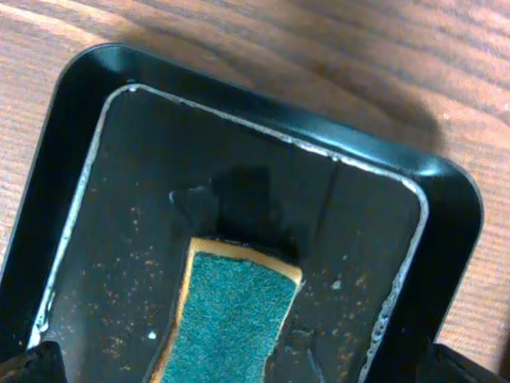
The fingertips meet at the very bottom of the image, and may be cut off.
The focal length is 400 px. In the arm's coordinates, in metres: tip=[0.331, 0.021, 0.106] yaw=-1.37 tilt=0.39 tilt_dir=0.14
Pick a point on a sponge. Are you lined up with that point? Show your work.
Sponge: pixel (220, 340)
Spot straight below the gripper: (234, 284)
Offset right in the picture: about -0.007 m
Offset up in the picture: about -0.027 m
Picture right, in the arm's axes = (cos(yaw), sin(yaw)) = (cos(-1.37), sin(-1.37)) = (0.199, -0.980)
Picture up, in the arm's axes = (-sin(yaw), cos(yaw)) = (0.980, 0.199)
Move = offset right * picture right + offset up * picture up = -0.007 * (0.199, -0.980) + (-0.027) * (0.980, 0.199) = (-0.028, 0.001) m
New position = tip + move = (0.331, 0.021) + (-0.028, 0.001) = (0.303, 0.022) m
Length of the move = sqrt((-0.028)^2 + 0.001^2) = 0.028 m
Lined up (within 0.02 m)? 0.028 >= 0.02, so no
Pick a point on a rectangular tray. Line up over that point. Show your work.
Rectangular tray: pixel (91, 185)
Spot straight below the gripper: (234, 284)
Offset right in the picture: about -0.073 m
Offset up in the picture: about 0.044 m
Picture right, in the arm's axes = (cos(yaw), sin(yaw)) = (cos(-1.37), sin(-1.37)) = (0.199, -0.980)
Picture up, in the arm's axes = (-sin(yaw), cos(yaw)) = (0.980, 0.199)
Move = offset right * picture right + offset up * picture up = -0.073 * (0.199, -0.980) + 0.044 * (0.980, 0.199) = (0.029, 0.080) m
New position = tip + move = (0.331, 0.021) + (0.029, 0.080) = (0.360, 0.101) m
Length of the move = sqrt(0.029^2 + 0.080^2) = 0.085 m
Already lined up (within 0.02 m)? 0.085 >= 0.02, so no
